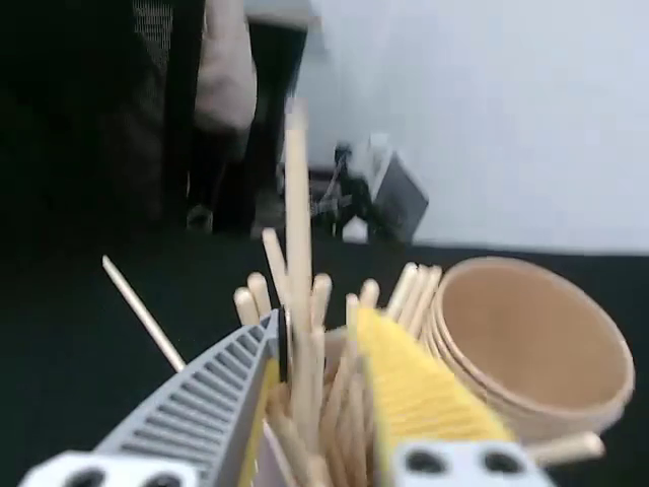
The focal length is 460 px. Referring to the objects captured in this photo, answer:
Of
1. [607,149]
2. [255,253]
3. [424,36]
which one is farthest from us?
[424,36]

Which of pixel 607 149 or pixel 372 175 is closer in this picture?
pixel 607 149

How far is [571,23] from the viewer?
84.6 centimetres

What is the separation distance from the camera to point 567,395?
19.5 cm

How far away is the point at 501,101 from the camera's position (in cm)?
102.2

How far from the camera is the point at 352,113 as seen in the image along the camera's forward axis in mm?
1728

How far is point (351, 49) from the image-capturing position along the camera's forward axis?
1589 millimetres

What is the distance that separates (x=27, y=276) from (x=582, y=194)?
2.760ft

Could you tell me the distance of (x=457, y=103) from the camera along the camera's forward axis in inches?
46.05

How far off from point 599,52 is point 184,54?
699mm

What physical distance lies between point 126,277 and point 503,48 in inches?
37.76

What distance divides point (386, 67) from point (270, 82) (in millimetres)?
397

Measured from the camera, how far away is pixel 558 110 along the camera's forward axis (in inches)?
34.37

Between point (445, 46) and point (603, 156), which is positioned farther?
point (445, 46)

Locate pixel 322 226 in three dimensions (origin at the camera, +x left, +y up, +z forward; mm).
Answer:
(-33, 40, 1647)

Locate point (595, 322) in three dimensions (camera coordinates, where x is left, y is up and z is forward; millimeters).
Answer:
(-114, -34, 188)

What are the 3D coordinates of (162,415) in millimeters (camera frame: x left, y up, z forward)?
(28, -33, 85)

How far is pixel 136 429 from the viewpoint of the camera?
82 millimetres

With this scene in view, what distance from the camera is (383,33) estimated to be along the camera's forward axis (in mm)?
1536

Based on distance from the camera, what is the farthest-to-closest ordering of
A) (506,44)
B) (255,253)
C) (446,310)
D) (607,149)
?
(506,44) > (607,149) > (255,253) > (446,310)

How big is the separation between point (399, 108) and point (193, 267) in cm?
118.2

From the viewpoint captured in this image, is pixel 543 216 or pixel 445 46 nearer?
pixel 543 216

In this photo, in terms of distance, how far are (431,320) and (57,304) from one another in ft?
0.973
